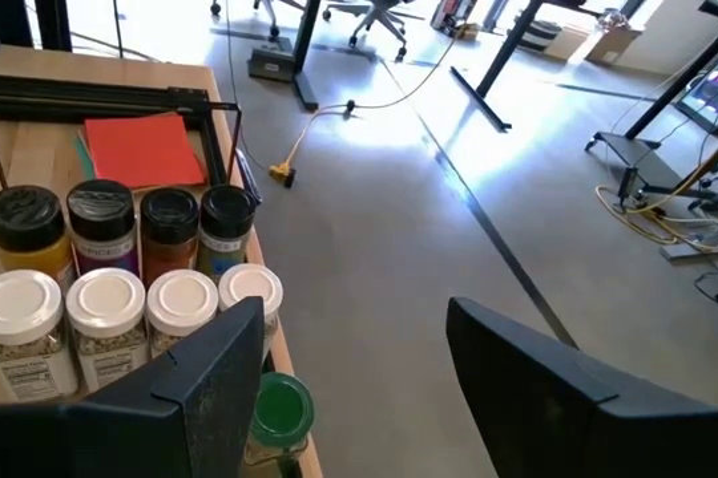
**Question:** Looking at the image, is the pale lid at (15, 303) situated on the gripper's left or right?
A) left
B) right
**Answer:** A

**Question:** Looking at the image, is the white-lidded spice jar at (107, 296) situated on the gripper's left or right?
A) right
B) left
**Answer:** B

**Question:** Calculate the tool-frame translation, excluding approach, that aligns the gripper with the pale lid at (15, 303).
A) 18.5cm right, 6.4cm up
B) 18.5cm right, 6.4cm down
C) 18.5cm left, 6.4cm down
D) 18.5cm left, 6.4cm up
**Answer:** C

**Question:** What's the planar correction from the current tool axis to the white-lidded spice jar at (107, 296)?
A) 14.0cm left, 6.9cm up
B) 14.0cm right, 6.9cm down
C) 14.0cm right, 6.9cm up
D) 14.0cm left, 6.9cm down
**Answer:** D

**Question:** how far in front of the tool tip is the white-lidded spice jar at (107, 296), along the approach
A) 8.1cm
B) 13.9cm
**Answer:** B

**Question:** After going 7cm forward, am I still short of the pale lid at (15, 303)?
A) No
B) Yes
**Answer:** B

